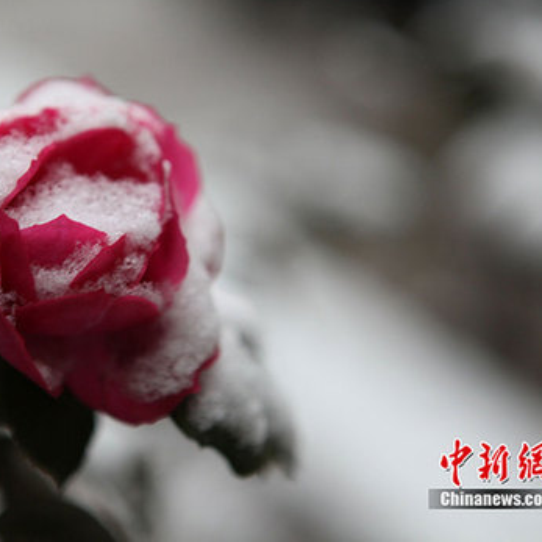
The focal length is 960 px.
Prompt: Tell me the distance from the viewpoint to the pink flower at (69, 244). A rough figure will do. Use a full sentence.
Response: Looking through the camera, the pink flower at (69, 244) is about 15 centimetres away.

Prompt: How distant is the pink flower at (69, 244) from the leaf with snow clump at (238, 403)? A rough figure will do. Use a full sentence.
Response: The segment joining the leaf with snow clump at (238, 403) and the pink flower at (69, 244) has a length of 5 centimetres.

